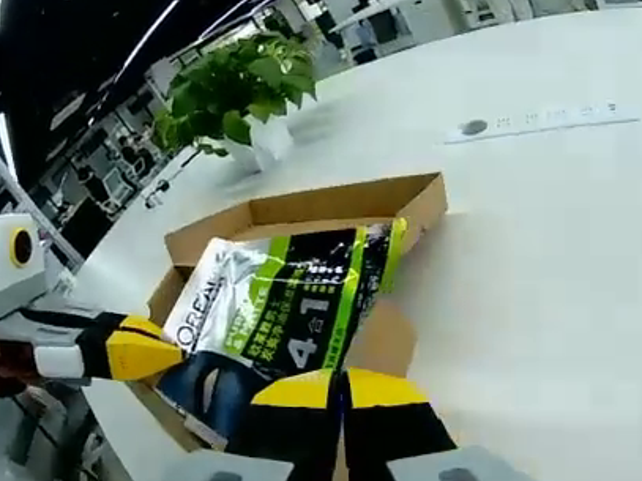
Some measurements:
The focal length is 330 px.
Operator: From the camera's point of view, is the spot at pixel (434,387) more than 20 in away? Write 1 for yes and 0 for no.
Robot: 0
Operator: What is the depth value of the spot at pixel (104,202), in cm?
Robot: 448.8 cm
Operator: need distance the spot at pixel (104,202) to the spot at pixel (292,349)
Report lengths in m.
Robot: 5.579 m
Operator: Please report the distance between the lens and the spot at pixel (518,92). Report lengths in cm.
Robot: 41.4 cm
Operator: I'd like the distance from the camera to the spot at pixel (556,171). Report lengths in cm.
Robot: 28.1 cm
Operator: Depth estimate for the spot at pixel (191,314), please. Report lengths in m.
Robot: 0.196 m
